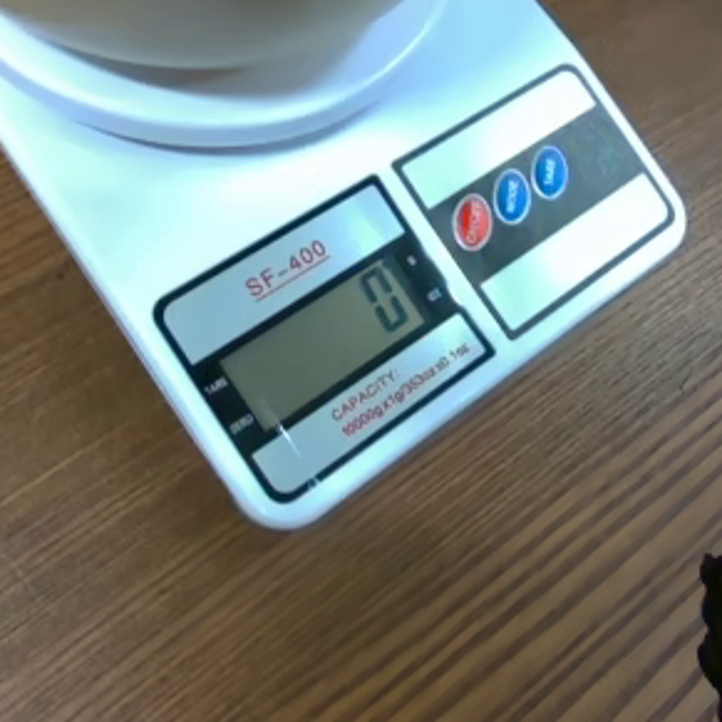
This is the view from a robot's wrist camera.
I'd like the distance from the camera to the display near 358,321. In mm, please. 199 millimetres
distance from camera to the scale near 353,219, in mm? 205 millimetres
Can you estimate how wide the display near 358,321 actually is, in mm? 19 millimetres
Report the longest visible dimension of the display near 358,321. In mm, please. 49 millimetres
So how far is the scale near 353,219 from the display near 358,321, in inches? 1.0 inches
